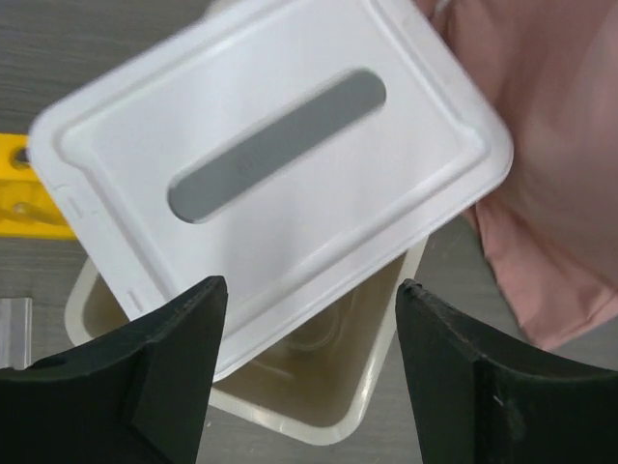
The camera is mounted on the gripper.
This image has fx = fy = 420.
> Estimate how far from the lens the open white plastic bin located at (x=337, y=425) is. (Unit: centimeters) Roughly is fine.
28
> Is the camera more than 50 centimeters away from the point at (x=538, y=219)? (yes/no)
no
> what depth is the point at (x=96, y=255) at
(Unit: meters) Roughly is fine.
0.27
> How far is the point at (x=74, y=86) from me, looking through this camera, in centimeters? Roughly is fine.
45
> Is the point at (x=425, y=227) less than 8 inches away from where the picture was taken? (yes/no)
no
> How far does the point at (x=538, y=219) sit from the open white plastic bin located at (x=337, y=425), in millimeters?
229
